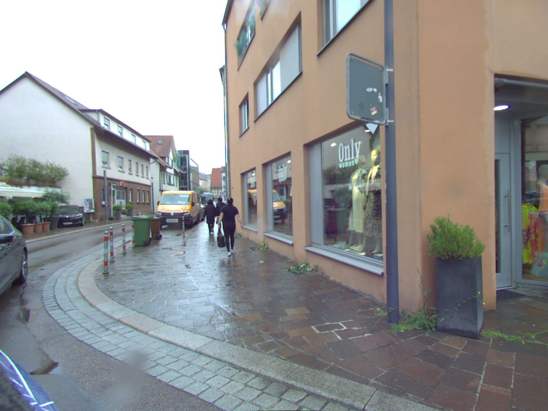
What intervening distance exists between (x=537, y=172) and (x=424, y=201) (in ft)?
8.41

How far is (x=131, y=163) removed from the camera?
35617mm

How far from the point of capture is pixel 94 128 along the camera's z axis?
2719cm

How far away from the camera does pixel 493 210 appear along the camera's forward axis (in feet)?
13.4

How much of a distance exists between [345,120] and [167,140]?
165 ft

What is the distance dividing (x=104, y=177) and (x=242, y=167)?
1797cm

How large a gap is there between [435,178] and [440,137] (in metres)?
0.47

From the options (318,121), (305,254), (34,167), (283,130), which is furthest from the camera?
(34,167)

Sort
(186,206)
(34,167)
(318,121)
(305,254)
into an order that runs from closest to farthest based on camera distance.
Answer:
(318,121) < (305,254) < (186,206) < (34,167)

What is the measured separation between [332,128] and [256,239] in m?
6.81

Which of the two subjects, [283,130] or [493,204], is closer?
[493,204]

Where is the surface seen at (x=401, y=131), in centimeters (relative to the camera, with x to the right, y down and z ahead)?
(153, -86, 401)

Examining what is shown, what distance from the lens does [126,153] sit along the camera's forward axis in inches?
1338

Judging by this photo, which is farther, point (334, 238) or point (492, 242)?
point (334, 238)

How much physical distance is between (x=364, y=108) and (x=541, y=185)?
3393 mm

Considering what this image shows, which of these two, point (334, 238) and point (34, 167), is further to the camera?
point (34, 167)

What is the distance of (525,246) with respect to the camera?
16.8ft

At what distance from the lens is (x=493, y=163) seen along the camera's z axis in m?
4.08

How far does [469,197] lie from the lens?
3961 mm

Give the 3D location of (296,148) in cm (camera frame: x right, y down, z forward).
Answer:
(55, -130, 802)

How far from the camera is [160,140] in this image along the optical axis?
5208 centimetres

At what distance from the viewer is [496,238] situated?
3.36 m

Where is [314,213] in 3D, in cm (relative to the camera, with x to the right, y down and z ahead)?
(89, 17, 737)
